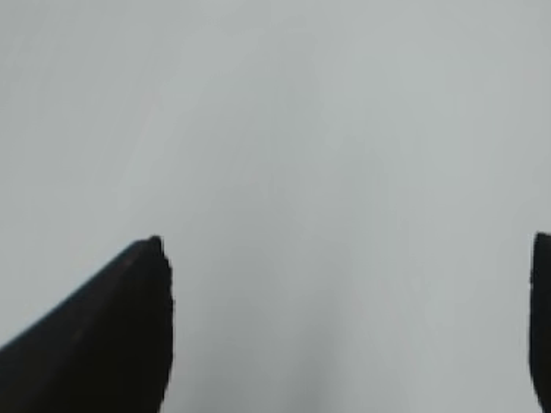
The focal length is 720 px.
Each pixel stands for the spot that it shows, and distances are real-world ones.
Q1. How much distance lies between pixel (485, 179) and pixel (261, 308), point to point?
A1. 13.9 cm.

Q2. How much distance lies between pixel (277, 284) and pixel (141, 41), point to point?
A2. 17.9 cm.

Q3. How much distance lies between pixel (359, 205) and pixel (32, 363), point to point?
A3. 28.8 cm.

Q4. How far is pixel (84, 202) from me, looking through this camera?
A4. 37.5 cm.

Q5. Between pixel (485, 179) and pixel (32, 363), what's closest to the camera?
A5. Pixel (32, 363).

